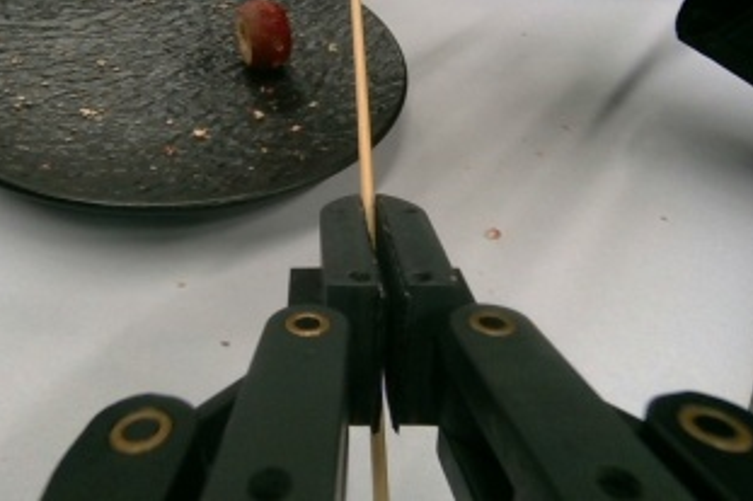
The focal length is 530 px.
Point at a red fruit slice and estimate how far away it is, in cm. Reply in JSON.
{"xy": [262, 32], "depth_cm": 23.2}
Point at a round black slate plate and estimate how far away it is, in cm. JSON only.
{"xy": [78, 85], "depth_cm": 22.3}
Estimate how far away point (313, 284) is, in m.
0.087
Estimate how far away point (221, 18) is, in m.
0.276
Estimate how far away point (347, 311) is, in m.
0.078
